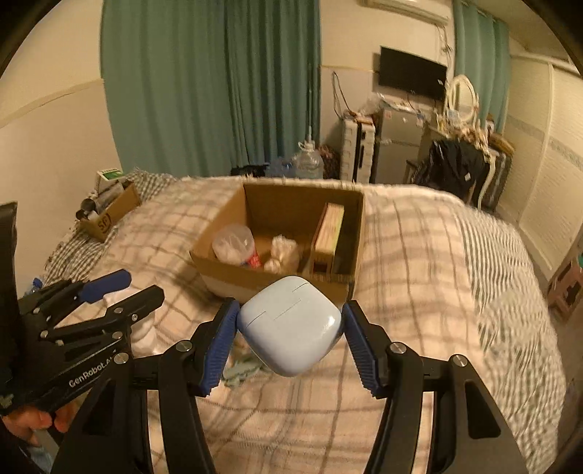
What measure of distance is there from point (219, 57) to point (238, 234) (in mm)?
2227

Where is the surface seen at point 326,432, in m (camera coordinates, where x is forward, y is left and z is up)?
(0.143, -0.031, -0.164)

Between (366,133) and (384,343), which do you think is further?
(366,133)

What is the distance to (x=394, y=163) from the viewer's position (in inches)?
70.81

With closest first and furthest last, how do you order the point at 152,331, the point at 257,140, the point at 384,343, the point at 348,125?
the point at 384,343 < the point at 152,331 < the point at 348,125 < the point at 257,140

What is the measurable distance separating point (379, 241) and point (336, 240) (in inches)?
5.36

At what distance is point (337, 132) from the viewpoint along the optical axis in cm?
207.9

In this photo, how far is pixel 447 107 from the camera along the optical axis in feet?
5.107

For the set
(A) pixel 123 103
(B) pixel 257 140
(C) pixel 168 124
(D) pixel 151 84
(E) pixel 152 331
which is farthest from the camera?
(B) pixel 257 140

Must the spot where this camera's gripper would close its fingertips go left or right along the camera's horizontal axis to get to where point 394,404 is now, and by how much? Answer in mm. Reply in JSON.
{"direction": "right", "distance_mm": 28}

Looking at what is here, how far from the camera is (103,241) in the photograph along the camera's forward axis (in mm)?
512

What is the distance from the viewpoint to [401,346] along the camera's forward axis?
2.77 inches

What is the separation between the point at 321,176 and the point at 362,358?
1.850 m

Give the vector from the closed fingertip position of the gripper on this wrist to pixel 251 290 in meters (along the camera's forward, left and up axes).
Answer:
(0.154, 0.052, -0.024)

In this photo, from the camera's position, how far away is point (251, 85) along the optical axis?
1.856 metres

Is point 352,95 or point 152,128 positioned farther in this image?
point 352,95

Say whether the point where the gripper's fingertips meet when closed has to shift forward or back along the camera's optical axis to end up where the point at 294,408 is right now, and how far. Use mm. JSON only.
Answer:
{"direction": "forward", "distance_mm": 53}

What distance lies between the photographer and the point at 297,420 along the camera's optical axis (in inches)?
6.48

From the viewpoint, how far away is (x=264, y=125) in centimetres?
214.2

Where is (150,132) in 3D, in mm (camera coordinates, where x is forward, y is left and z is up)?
(979, 803, 640)

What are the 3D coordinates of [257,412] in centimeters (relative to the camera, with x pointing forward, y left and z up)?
(18.7, 3.6, -17.8)

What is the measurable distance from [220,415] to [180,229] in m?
0.336

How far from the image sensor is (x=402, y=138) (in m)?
1.647

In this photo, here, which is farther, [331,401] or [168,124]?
[168,124]

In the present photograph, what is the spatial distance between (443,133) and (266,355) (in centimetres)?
226.1

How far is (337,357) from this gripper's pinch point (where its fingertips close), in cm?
15.2

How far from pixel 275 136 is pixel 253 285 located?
2288 millimetres
